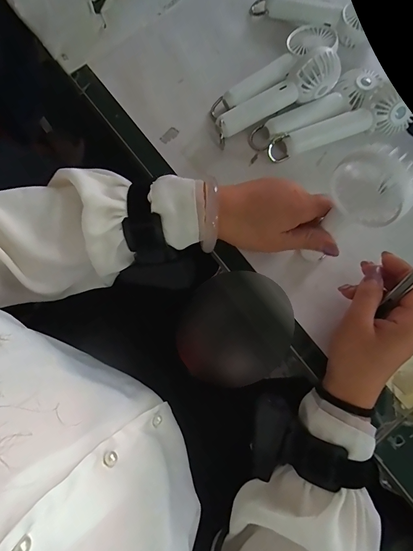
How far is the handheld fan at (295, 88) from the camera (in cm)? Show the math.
Opposite edges: (221, 140), (338, 56)
Real size ≈ 16.1 cm
Size in the image = √((338 - 221)² + (140 - 56)²) = 144 px
Focal length ≈ 330 px
Depth = focal length × real size / size in the image = 330 × 16.1 / 144 = 36.9 cm
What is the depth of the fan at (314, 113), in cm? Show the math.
Opposite edges: (254, 149), (377, 74)
Real size ≈ 16.5 cm
Size in the image = √((377 - 254)² + (149 - 74)²) = 144 px
Depth = focal length × real size / size in the image = 330 × 16.5 / 144 = 37.8 cm
